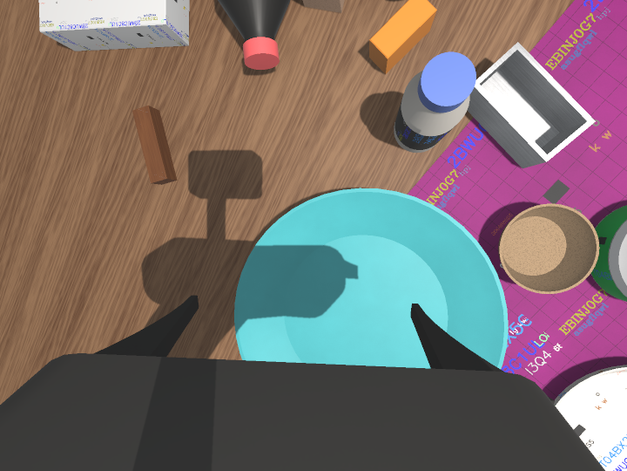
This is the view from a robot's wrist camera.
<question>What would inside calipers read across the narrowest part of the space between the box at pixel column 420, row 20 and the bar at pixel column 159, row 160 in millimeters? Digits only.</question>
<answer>215</answer>
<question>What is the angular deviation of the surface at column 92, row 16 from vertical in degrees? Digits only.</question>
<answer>90</answer>
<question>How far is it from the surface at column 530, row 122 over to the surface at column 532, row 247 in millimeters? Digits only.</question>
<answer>107</answer>
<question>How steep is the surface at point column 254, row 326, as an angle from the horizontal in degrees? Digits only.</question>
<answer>32</answer>
